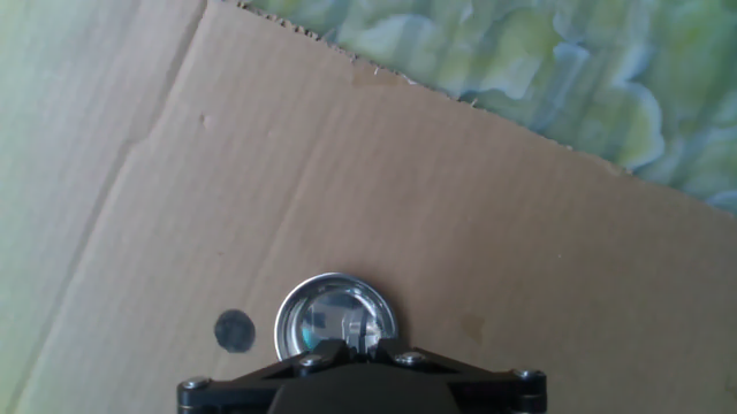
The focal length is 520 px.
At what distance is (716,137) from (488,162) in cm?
12.1

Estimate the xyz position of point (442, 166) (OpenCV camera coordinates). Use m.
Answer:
(0.036, -0.019, 0.266)

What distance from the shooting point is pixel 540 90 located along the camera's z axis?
0.889 ft

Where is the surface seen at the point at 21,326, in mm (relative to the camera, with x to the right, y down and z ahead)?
(-181, 64, 269)

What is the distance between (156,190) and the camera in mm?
266

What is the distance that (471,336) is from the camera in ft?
0.878

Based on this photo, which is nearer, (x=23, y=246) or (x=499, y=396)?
(x=499, y=396)

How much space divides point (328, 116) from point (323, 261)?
0.074 m

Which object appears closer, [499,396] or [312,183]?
[499,396]

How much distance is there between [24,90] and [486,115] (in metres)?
0.235

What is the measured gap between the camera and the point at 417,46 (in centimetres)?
27.0

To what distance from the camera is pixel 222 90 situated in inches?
10.41

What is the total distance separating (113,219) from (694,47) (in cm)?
31.2

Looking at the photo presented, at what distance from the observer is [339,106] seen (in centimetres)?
26.5

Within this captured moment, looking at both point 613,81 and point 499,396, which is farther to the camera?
point 613,81

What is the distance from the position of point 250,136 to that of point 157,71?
0.057 m

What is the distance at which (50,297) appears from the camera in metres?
0.269

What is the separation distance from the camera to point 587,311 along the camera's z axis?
0.878ft

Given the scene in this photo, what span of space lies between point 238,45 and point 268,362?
16.3 cm

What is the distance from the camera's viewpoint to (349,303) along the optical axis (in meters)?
0.257

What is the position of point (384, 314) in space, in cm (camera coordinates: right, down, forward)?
(0.6, 5.6, 25.8)
